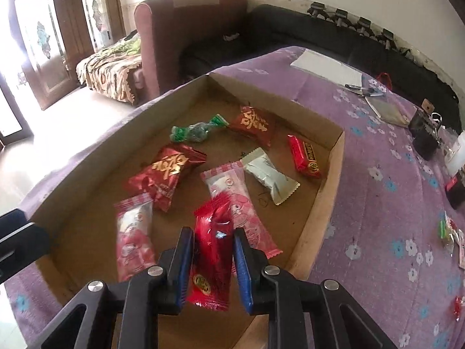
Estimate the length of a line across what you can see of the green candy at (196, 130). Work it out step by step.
Actual span ≈ 6.9 cm
Edge pixels: (170, 138), (228, 122)
Apparent span = √((228 - 170)² + (138 - 122)²) = 60 px
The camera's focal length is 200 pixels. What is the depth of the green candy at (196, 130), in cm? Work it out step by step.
Depth = focal length · actual span / apparent span = 200 · 6.9 / 60 = 23.0 cm
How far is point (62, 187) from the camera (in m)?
0.155
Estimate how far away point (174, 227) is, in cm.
16.5
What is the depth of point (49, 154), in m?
1.340
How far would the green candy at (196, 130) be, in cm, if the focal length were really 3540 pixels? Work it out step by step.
Depth = focal length · actual span / apparent span = 3540 · 6.9 / 60 = 407.1 cm
